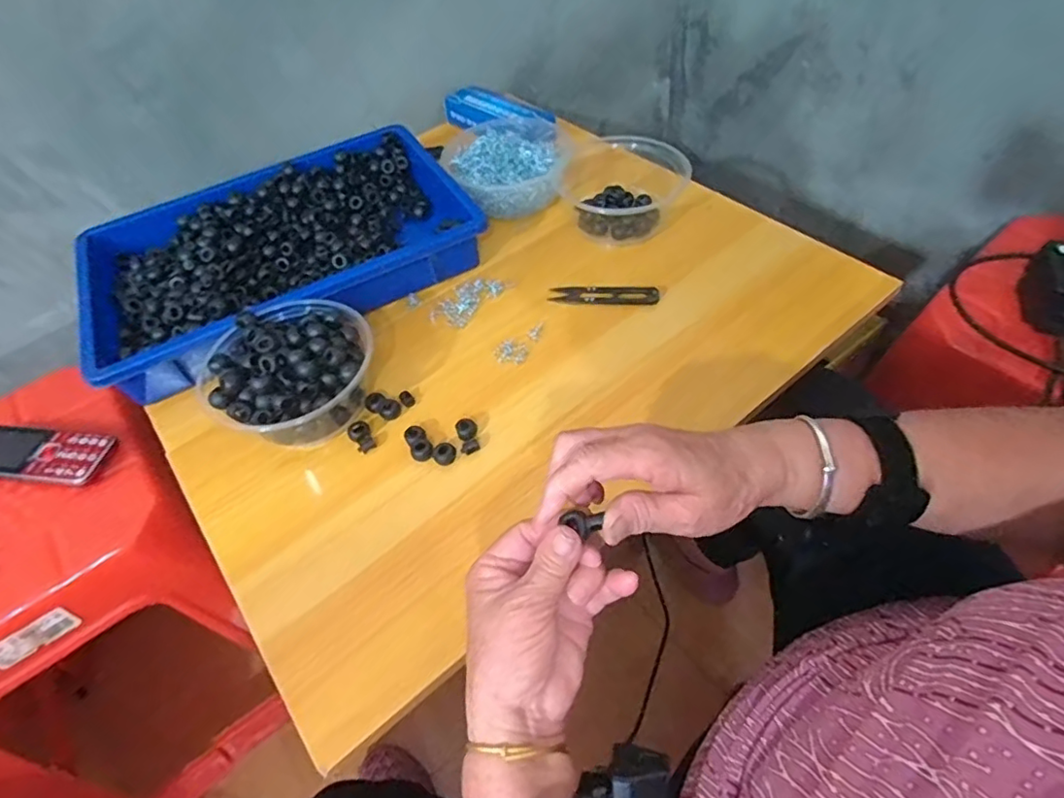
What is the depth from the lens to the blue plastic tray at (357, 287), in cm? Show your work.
Edge pixels: (79, 369), (474, 202)
Real size across the line of sight ≈ 43.6 cm
Size in pixels = √((474 - 79)² + (369 - 202)²) = 429 px
Focal length ≈ 580 px
Distance from the camera = focal length · real size / size in pixels = 580 · 43.6 / 429 = 58.9 cm
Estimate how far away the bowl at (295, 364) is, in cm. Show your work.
Edge pixels: (199, 373), (368, 372)
Real size across the line of sight ≈ 13.8 cm
Size in pixels = √((368 - 199)² + (373 - 372)²) = 169 px
Distance from the camera = focal length · real size / size in pixels = 580 · 13.8 / 169 = 47.4 cm
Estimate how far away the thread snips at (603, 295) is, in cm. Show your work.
Edge pixels: (548, 296), (660, 295)
Real size across the line of sight ≈ 10.5 cm
Size in pixels = √((660 - 548)² + (296 - 295)²) = 112 px
Distance from the camera = focal length · real size / size in pixels = 580 · 10.5 / 112 = 54.4 cm
